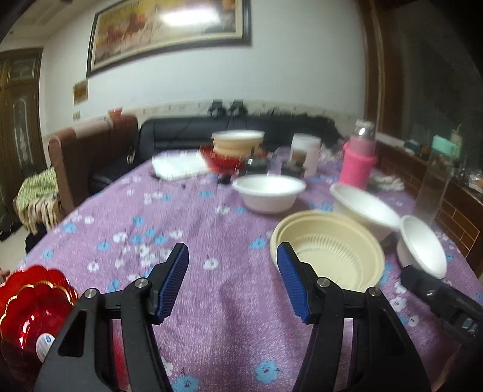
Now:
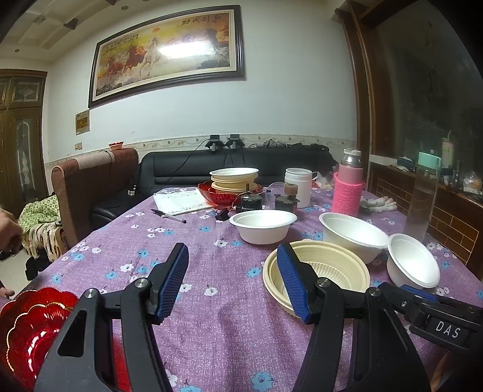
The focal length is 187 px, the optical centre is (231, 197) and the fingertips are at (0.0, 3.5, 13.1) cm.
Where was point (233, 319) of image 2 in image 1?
[235, 298]
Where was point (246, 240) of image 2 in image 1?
[250, 207]
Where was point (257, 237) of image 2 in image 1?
[262, 205]
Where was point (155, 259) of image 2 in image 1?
[150, 226]
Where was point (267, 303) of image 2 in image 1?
[273, 280]
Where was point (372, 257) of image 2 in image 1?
[384, 236]
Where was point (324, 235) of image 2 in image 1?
[334, 207]
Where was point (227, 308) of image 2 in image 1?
[229, 284]
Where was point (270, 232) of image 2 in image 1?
[275, 201]
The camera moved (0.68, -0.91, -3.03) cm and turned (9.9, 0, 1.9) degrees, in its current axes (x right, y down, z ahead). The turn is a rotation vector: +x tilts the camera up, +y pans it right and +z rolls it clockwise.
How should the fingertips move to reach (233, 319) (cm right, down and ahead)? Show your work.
Same point in image 1: (235, 298)
Lens distortion: too large to triangulate
Depth ≈ 18.9 cm
Right of the camera ≈ 0.2 cm
Down from the camera ≈ 14.6 cm
Offset = (right, down, depth) - fingertips = (0.2, 14.6, 18.9) - (0.0, 3.5, 13.1) = (0.2, 11.1, 5.8) cm
Would closing now pinch that exact spot? no
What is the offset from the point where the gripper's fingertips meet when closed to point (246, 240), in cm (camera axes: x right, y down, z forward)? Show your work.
Same point in image 1: (250, 207)
Lens distortion: small
With the camera's turn undone = (250, 207) rotated by (-9.9, 0, -1.9) degrees = (251, 239)
Disparity in x = 251 - 246 = 5 px, too small to triangulate
Depth ≈ 34.0 cm
Right of the camera ≈ 2.8 cm
Down from the camera ≈ 8.0 cm
Offset = (right, down, depth) - fingertips = (2.8, 8.0, 34.0) - (0.0, 3.5, 13.1) = (2.8, 4.5, 20.9) cm
Would closing now pinch that exact spot? no
